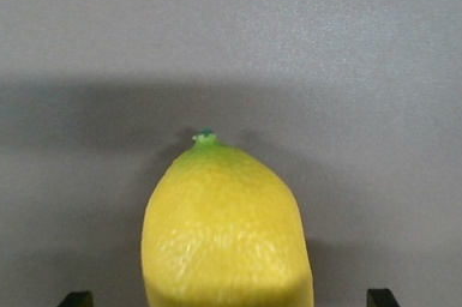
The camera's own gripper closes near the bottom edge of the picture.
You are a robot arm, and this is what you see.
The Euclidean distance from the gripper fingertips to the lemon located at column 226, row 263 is 0.9 in.
